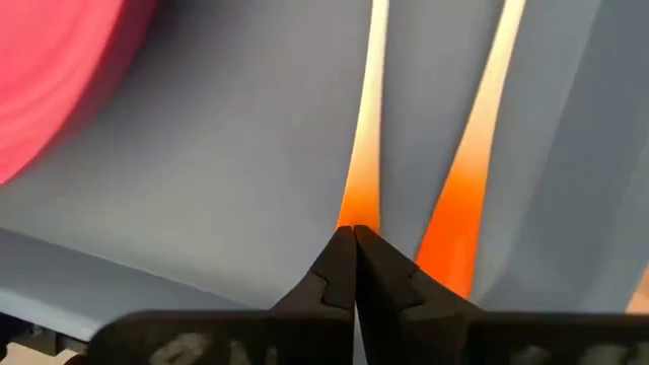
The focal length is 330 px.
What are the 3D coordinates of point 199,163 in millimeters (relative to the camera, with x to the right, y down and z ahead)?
(-48, -8, 126)

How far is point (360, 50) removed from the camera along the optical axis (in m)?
0.104

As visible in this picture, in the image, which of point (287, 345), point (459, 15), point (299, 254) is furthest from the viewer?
point (299, 254)

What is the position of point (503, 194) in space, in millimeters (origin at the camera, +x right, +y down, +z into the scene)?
(59, 3, 109)

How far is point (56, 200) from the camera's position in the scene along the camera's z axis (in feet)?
0.470

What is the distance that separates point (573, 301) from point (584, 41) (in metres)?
0.084

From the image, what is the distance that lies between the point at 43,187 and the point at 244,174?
9.6 cm

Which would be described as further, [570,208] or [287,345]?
[570,208]

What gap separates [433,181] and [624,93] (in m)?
0.059

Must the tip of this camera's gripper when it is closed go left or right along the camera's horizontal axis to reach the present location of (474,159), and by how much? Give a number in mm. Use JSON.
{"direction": "right", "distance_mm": 39}

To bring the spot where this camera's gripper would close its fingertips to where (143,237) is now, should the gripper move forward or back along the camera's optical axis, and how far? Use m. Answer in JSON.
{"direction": "forward", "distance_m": 0.029}

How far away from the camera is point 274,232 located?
126 millimetres

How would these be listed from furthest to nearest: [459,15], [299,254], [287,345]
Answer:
[299,254] > [459,15] > [287,345]

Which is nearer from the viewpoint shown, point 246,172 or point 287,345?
point 287,345

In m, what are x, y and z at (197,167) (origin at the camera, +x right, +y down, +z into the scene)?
(-0.049, -0.006, 0.127)

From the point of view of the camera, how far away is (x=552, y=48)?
3.81 inches

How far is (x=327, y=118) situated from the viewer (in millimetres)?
111

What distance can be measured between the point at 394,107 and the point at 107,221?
12.8 cm

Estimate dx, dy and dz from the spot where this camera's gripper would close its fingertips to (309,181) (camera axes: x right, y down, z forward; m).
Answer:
(-0.016, -0.019, 0.009)

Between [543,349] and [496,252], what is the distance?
8.6 cm

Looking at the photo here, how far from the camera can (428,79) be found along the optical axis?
4.15 inches

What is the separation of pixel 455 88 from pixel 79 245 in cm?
16.8

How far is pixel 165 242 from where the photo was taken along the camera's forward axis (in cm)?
13.6

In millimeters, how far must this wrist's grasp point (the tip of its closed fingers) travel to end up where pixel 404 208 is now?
20

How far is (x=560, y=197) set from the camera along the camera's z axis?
0.105m

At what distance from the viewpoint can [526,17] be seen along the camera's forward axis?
0.317ft

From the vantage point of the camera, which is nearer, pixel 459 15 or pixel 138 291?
pixel 459 15
